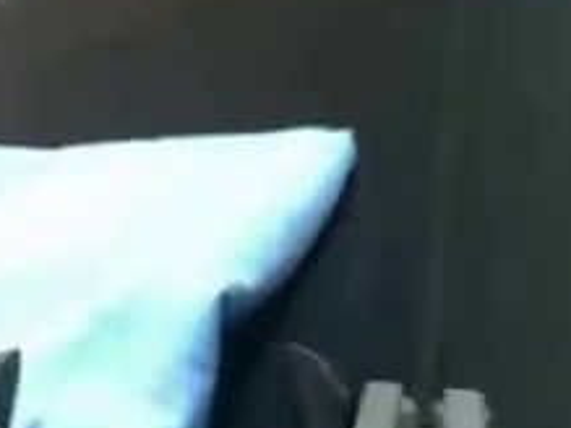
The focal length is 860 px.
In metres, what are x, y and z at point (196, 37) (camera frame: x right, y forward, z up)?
(-0.044, 0.417, 0.087)

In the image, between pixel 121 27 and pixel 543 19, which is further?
pixel 121 27

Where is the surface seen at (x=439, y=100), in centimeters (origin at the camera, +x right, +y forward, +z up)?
(4.7, 28.3, 3.6)

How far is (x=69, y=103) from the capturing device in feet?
1.462

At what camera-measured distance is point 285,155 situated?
0.911 ft

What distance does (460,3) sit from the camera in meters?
0.314

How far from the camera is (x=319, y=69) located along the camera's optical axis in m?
0.335

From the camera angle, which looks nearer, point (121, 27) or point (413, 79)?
point (413, 79)

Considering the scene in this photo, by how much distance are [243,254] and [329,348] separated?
3.9 centimetres

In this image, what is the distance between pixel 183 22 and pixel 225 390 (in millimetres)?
238

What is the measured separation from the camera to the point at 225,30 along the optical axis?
1.322 ft

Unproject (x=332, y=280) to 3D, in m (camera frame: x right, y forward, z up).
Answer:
(0.012, 0.252, -0.019)

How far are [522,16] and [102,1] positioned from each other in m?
0.319

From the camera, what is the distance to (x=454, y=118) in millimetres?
273

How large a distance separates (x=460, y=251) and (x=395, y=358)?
35 mm

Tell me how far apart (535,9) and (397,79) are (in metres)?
0.048

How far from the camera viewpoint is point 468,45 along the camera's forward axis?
0.295m

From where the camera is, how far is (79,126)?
41.7cm

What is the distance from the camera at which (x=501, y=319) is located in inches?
8.46

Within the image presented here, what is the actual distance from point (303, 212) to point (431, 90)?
64 millimetres
